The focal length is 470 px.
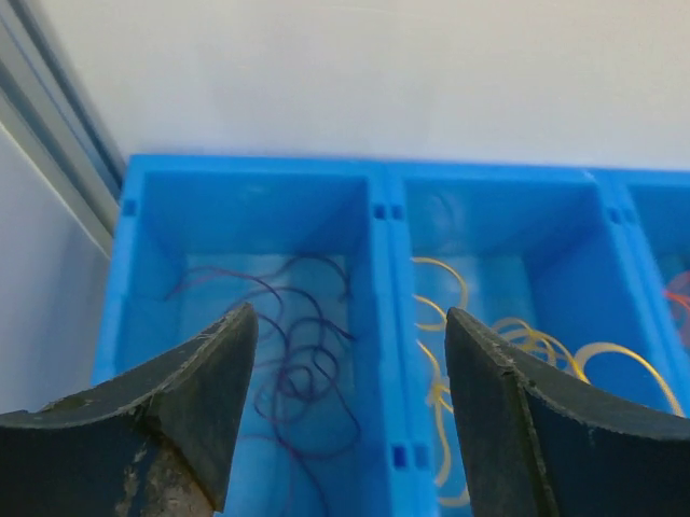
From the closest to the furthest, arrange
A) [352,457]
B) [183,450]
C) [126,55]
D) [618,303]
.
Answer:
[183,450], [126,55], [618,303], [352,457]

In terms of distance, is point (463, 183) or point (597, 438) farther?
point (463, 183)

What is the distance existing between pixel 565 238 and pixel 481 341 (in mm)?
261

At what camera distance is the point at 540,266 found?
36.9 centimetres

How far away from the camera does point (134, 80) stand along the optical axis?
23.5 cm

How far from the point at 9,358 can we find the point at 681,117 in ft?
1.27

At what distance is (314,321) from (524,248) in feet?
0.60

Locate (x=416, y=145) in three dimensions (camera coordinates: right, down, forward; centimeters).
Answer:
(4.4, -6.9, 28.6)

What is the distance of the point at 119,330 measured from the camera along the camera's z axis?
234 mm

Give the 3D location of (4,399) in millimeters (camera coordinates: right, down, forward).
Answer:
(-164, 68, 224)

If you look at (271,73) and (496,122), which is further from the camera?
(496,122)

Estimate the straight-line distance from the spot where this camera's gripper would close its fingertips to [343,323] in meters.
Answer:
0.21

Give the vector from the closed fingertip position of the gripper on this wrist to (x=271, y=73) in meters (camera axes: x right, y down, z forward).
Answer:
(-0.038, -0.111, 0.084)

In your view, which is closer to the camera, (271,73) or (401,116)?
(271,73)

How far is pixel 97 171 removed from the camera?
270 mm

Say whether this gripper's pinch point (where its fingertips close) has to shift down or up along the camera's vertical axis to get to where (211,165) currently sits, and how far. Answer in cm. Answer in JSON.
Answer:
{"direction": "up", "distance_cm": 7.4}

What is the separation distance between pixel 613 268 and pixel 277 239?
230mm

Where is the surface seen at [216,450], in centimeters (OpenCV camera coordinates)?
(-2.9, 4.4, 10.6)

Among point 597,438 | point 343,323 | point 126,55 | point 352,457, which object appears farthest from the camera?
point 343,323

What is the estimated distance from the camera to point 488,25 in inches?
8.31

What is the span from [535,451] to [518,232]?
0.993ft

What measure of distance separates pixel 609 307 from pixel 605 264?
2.8 cm

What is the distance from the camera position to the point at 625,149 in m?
0.29

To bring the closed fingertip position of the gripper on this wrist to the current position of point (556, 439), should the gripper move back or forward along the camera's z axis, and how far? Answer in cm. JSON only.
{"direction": "back", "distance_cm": 8.0}

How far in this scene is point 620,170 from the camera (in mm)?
309

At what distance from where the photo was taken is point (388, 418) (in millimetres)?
228

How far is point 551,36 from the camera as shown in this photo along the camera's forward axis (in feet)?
0.71
